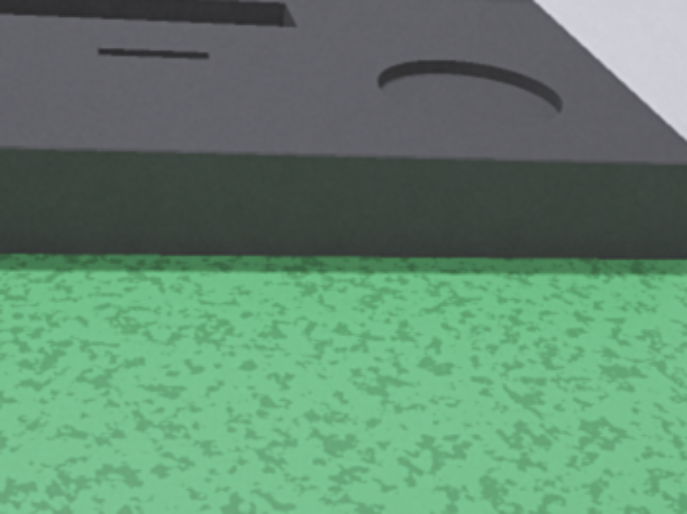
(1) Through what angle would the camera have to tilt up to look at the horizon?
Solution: 27 degrees
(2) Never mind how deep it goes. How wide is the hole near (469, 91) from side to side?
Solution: 4.8 cm
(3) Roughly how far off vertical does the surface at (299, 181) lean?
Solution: 0 degrees
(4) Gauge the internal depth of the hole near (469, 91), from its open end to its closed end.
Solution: 0.4 cm
